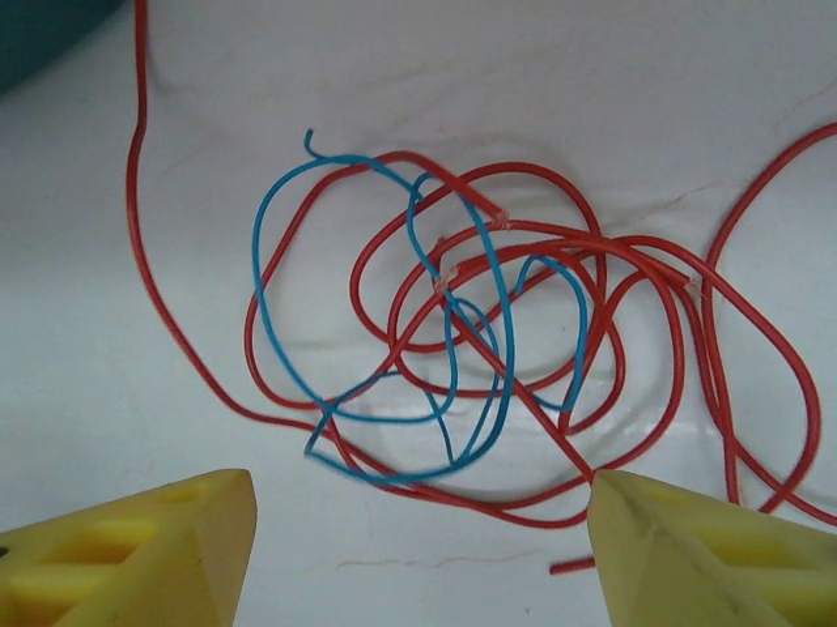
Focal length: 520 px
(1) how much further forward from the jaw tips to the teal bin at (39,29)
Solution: approximately 5.0 in
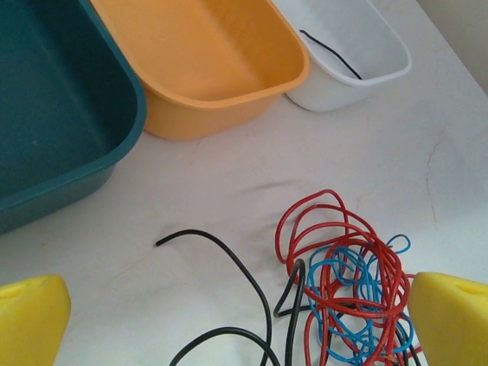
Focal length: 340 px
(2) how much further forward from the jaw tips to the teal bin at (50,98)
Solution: approximately 6.8 in
